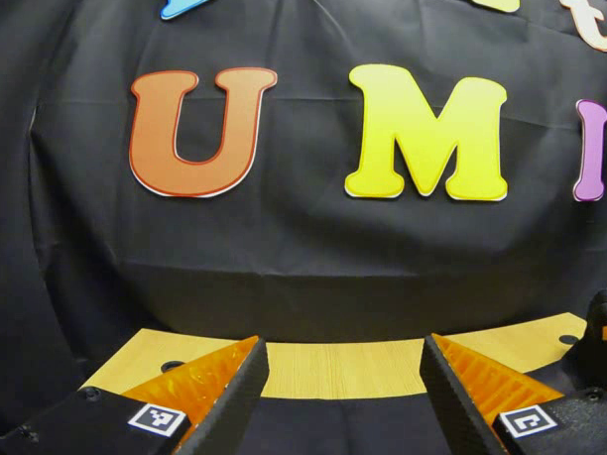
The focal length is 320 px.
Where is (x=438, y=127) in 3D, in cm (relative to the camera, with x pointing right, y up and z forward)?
(25.9, 22.3, 54.8)

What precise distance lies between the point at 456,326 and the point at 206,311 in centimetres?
55.6

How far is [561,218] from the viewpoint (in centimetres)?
56.3

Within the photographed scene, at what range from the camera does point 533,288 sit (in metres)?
0.61

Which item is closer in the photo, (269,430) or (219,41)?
(269,430)

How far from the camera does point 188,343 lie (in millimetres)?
645

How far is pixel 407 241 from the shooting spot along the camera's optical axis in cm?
59.2

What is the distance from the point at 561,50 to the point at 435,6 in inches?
15.18

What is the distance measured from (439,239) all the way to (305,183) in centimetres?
29.2

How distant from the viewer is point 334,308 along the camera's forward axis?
629 millimetres

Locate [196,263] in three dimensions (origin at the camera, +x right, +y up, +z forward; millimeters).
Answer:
(-212, -80, 599)

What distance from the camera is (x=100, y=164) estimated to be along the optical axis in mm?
561

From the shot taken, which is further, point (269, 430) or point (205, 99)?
point (205, 99)

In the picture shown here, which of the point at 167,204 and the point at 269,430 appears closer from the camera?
the point at 269,430

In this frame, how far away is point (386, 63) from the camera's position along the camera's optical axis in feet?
1.72

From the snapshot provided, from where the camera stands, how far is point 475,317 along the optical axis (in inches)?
24.80

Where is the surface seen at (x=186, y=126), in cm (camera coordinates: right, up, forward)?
(-23.0, 21.3, 55.3)

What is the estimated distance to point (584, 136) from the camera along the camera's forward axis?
51.0 centimetres

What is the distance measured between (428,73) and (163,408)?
67.5 cm

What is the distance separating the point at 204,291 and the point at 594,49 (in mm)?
1243

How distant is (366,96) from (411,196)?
0.23 metres
